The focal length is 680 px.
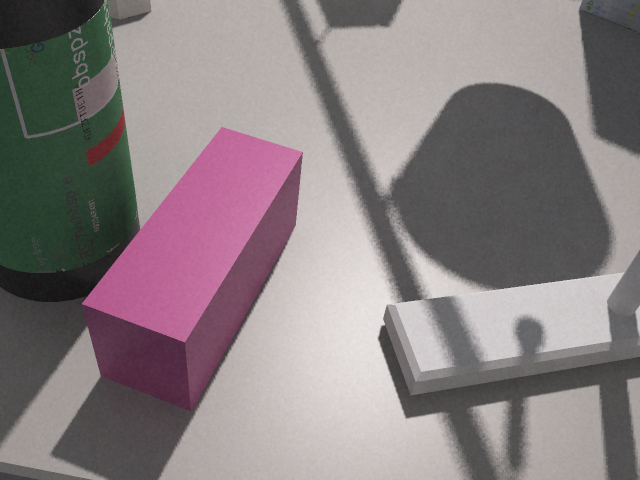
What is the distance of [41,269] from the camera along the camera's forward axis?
0.704 feet

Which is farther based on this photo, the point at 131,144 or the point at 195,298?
the point at 131,144

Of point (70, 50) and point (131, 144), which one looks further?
point (131, 144)

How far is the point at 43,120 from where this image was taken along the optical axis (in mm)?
176

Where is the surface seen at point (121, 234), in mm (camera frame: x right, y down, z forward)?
(-66, -2, 226)

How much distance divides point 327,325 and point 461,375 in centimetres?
4.8

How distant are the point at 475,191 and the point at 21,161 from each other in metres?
0.178

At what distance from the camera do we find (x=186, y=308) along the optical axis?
0.186 meters

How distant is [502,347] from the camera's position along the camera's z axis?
21.7 cm

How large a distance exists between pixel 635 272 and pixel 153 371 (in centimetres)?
15.3

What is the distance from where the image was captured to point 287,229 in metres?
0.251

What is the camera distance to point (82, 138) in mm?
188

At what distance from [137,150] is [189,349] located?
126 mm

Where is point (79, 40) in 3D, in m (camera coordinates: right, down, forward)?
(-0.060, -0.050, 0.170)

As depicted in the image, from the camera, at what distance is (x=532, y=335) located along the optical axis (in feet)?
0.726

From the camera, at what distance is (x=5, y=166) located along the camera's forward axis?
18.3cm
